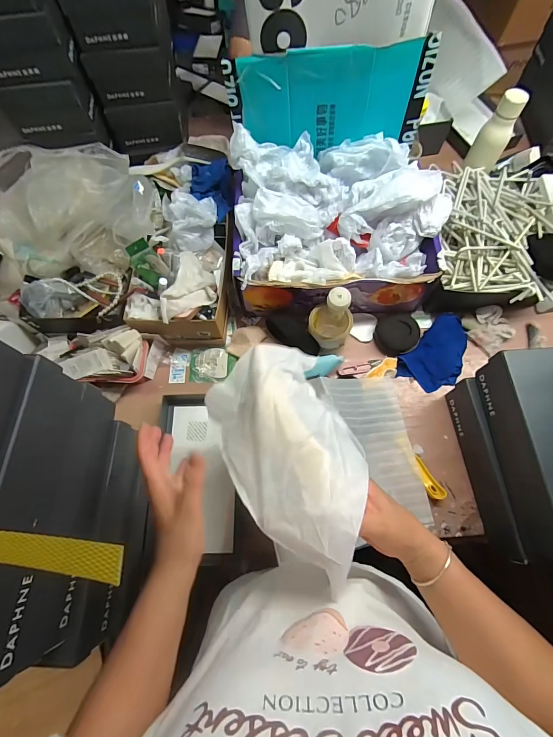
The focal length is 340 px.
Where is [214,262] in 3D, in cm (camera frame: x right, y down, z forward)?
(-13.9, -23.9, 75.6)

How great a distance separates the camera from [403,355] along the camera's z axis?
0.716 metres

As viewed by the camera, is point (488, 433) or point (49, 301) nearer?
point (488, 433)

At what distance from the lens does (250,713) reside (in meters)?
0.217

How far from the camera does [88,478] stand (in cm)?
43.4

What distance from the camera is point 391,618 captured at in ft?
1.021

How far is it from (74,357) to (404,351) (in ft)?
2.219

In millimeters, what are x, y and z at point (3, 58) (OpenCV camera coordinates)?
(-493, -558, 605)

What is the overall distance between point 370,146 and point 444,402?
0.522 m

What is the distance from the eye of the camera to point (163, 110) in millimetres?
786

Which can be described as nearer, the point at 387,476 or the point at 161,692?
the point at 161,692

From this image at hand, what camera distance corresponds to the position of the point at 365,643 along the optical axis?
0.887 feet

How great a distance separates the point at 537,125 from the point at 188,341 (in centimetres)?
108.6

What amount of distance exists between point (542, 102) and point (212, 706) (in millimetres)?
1368

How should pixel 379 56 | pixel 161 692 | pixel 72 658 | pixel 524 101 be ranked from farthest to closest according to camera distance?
pixel 524 101 → pixel 379 56 → pixel 72 658 → pixel 161 692

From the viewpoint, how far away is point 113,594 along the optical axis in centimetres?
48.8

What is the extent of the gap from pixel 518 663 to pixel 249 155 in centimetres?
80.4

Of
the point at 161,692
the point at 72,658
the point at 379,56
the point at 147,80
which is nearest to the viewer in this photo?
the point at 161,692

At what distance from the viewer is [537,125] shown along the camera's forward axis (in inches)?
35.56

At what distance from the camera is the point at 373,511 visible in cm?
35.5

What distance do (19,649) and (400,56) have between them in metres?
0.931

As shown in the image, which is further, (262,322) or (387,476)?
(262,322)

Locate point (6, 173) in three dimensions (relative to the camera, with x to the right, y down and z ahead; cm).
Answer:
(-57.1, -41.2, 71.1)
